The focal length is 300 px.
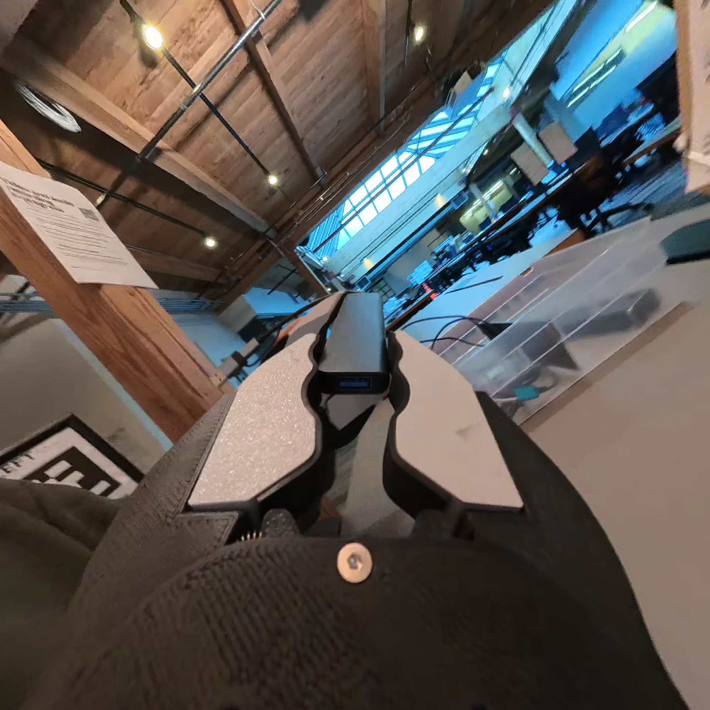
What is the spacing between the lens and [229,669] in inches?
1.55

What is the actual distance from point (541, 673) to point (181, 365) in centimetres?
101.2

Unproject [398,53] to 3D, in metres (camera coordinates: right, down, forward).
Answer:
(0.584, -4.089, 4.039)

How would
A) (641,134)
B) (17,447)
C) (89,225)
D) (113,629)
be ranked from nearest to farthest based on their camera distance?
(113,629)
(17,447)
(89,225)
(641,134)

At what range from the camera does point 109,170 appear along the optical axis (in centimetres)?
268.2

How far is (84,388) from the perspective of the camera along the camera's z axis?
2.93m

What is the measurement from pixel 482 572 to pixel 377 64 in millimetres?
4968

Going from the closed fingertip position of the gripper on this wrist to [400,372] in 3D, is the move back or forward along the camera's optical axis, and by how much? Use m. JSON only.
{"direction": "back", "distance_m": 0.043}

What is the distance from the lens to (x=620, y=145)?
3.90m

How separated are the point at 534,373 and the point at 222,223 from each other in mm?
5087

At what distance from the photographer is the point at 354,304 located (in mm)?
181

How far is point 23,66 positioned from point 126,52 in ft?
2.54

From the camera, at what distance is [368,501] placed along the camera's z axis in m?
0.43

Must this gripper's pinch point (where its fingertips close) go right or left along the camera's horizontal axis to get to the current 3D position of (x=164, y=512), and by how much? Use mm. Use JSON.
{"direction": "left", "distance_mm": 39}

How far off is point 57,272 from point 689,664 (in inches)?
49.98

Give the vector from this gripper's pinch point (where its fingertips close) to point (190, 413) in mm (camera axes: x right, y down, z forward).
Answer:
(-481, 178, 727)

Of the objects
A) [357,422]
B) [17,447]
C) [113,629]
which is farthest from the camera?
[17,447]

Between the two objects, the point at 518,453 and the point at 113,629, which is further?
the point at 518,453

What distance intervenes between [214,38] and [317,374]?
11.865 feet

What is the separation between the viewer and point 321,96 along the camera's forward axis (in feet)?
12.15

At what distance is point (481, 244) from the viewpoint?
399.5cm

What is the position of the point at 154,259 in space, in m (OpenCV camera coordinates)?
(-2.641, -1.263, 3.922)

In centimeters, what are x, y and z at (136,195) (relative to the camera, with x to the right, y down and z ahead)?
(-225.7, -165.3, 307.8)

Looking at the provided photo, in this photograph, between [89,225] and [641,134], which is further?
[641,134]

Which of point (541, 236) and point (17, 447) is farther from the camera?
point (541, 236)

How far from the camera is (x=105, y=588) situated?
0.05 meters

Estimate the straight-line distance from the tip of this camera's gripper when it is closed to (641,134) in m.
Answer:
6.21
